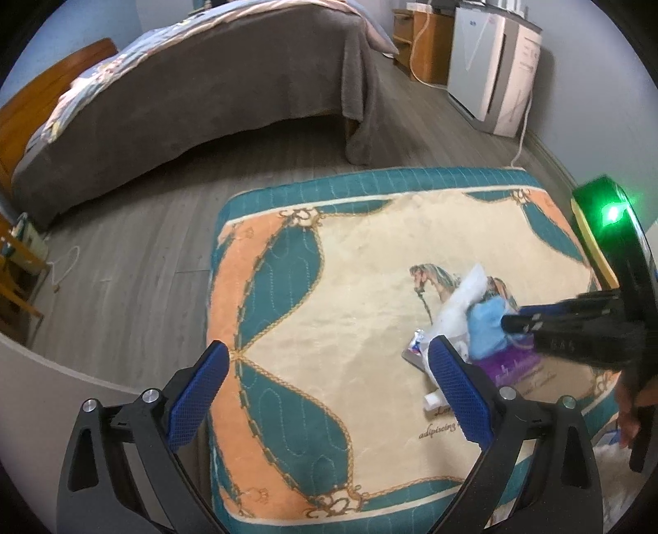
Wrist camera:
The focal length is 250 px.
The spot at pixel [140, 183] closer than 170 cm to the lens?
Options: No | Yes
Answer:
Yes
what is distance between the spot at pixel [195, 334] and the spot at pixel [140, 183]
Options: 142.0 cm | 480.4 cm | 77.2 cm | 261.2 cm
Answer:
77.2 cm
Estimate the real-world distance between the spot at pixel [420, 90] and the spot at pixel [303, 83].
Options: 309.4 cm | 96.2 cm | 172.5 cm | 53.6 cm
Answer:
96.2 cm
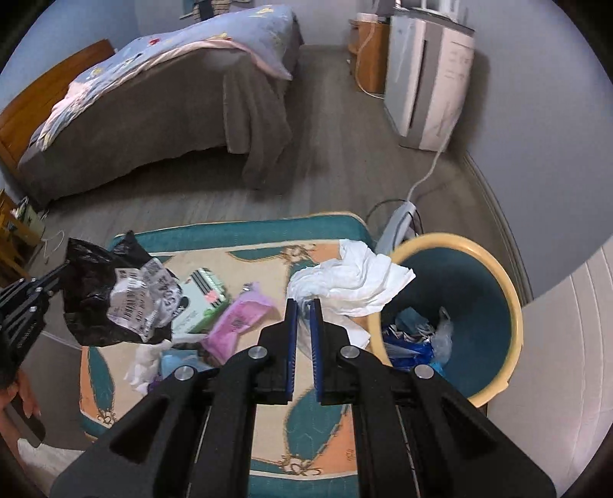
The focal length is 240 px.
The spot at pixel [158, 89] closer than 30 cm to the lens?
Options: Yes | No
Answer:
No
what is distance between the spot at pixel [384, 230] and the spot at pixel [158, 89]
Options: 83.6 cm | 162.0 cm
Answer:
83.6 cm
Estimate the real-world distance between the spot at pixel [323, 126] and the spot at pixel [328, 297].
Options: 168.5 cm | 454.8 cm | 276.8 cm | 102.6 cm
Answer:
102.6 cm
